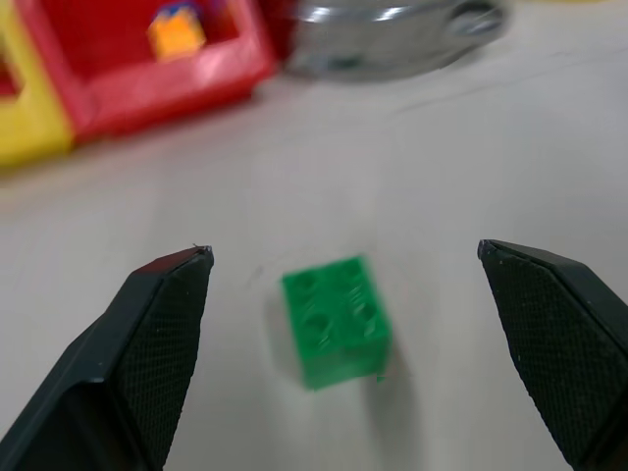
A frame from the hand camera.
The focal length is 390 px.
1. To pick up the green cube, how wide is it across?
It measures about 35 mm.
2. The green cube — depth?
Roughly 140 mm from the viewpoint.
